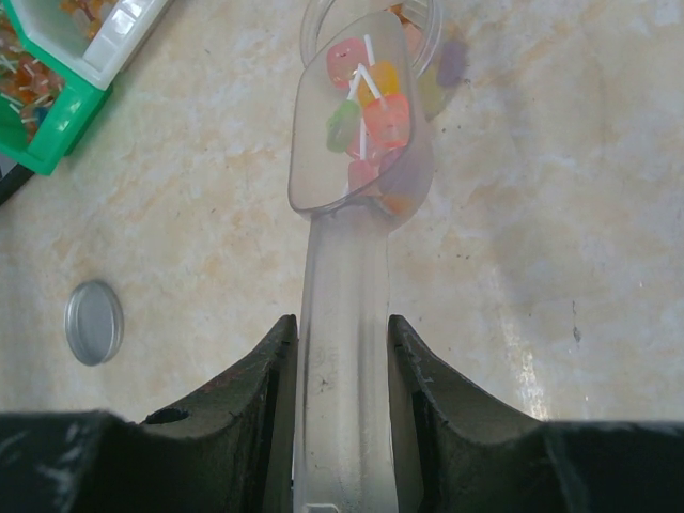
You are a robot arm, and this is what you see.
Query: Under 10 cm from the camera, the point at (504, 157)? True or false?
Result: False.
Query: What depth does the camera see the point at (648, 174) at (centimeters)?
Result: 23.5
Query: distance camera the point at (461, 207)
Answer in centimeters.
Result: 28.8
